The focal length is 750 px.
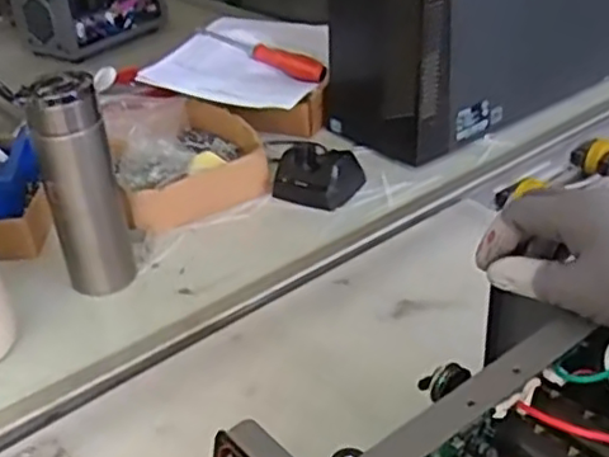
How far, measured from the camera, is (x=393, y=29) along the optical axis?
0.87 metres

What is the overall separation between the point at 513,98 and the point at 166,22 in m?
0.68

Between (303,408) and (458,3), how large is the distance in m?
0.75

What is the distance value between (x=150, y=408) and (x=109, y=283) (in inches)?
6.86

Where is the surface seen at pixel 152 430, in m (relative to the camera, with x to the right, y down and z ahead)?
(-0.117, 0.156, 0.571)

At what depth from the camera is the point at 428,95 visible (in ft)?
2.81

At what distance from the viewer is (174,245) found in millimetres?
772

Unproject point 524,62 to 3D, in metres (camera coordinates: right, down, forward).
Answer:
(0.351, -0.265, 1.219)

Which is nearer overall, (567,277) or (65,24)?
(567,277)

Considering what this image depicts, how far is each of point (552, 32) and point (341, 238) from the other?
1.921ft

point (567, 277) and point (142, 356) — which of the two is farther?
point (142, 356)

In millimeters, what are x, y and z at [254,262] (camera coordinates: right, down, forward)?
(-51, 34, 762)

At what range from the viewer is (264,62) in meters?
1.05

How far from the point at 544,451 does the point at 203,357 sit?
330 mm

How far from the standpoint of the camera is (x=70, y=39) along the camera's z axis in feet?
4.23

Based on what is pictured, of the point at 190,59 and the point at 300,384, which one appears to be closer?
the point at 300,384

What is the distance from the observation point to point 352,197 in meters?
0.83

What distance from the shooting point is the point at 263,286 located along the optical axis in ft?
2.38

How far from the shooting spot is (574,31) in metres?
1.15

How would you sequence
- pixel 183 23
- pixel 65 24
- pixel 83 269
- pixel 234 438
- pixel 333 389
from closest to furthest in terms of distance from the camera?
pixel 234 438, pixel 333 389, pixel 83 269, pixel 65 24, pixel 183 23

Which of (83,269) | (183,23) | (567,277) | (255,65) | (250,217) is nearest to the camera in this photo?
(567,277)

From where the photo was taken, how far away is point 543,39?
3.846ft

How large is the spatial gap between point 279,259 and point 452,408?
0.41m
